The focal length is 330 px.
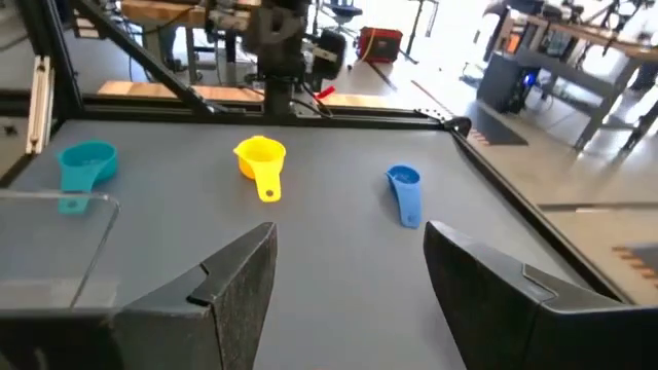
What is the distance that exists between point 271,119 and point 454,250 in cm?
64.8

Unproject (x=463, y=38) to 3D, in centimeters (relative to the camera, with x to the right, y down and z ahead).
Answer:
(195.1, -210.2, 478.1)

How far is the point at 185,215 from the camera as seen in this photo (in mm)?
444

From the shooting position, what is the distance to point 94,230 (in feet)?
1.311

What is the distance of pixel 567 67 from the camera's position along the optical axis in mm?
3211

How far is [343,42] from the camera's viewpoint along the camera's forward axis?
17.62 inches

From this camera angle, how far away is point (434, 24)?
4767 mm

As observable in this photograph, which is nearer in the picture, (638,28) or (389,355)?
(389,355)

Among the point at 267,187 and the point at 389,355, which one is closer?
the point at 389,355

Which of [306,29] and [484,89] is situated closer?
[306,29]

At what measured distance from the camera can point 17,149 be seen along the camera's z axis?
538 mm

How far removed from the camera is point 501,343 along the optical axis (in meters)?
0.069

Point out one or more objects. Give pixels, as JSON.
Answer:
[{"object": "yellow cup", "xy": [261, 159]}]

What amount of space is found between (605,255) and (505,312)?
246.0cm

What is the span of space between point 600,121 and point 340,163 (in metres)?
3.430

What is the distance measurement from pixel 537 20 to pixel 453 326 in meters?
4.265

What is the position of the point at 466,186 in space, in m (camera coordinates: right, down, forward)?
(0.248, 0.002, 0.597)

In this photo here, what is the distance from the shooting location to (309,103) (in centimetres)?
75.4
